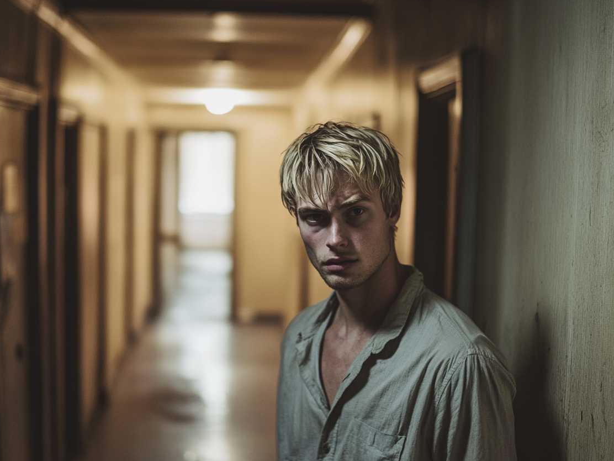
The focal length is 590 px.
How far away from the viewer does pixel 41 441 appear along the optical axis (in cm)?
318

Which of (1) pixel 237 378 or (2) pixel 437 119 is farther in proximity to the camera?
(1) pixel 237 378

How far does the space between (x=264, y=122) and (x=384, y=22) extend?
16.2 ft

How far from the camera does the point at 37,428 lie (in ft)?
10.4

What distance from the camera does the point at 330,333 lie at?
1490 mm

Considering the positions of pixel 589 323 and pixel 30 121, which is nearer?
pixel 589 323

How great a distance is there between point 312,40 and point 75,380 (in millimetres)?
2739

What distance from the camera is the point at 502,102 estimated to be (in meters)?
1.53

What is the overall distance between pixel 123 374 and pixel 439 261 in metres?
3.81

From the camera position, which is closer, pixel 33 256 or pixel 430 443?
pixel 430 443

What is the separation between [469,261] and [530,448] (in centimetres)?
57

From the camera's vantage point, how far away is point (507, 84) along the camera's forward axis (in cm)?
151

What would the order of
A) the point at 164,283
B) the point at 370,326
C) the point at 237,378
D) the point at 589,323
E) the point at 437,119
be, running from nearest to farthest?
the point at 589,323, the point at 370,326, the point at 437,119, the point at 237,378, the point at 164,283

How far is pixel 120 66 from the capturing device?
5080 mm

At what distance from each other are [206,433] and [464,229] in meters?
2.88

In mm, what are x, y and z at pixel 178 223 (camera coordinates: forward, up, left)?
(9262, 108, 2026)

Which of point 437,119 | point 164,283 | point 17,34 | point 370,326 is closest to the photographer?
point 370,326

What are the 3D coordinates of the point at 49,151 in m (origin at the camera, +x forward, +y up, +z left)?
(3.31, 0.45, 1.45)

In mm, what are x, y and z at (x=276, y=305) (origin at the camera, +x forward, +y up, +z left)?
(7942, -1003, 412)

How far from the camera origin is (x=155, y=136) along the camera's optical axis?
771cm

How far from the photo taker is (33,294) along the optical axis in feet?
10.2

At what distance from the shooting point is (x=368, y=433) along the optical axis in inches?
47.7

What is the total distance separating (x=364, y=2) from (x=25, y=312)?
2470 millimetres
